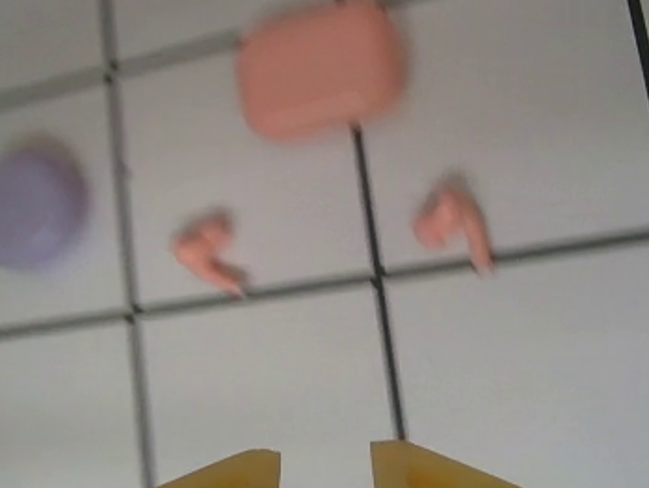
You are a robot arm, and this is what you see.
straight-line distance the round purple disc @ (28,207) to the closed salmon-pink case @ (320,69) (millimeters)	127
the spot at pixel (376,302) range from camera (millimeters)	261
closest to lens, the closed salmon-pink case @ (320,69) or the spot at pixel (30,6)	closed salmon-pink case @ (320,69)
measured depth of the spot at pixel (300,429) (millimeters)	265
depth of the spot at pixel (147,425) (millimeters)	283
